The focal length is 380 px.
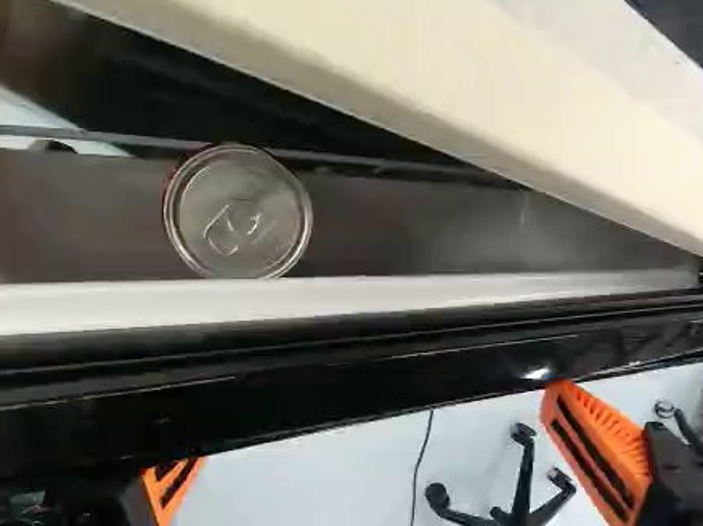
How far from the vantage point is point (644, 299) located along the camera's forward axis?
156 millimetres

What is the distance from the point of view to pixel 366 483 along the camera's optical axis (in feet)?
3.553

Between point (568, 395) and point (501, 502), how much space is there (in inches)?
59.56

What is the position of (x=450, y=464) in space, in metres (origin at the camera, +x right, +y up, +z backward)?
(0.324, -0.664, -1.188)

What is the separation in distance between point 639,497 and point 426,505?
4.327 feet

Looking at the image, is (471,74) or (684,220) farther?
(684,220)

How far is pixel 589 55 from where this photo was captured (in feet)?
0.374

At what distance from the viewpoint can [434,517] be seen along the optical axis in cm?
120.3

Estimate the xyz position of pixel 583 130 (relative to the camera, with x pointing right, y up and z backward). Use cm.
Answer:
(7.1, 4.0, -11.5)

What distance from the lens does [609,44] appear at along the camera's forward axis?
116 mm

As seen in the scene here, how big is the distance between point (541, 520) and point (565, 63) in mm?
1542

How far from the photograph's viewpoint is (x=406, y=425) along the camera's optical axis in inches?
43.48

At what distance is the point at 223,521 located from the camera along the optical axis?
941 millimetres

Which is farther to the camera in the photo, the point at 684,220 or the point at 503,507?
the point at 503,507

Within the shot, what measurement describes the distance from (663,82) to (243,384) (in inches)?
6.43

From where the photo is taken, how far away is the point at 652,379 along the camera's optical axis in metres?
1.521

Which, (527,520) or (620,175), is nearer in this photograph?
(620,175)
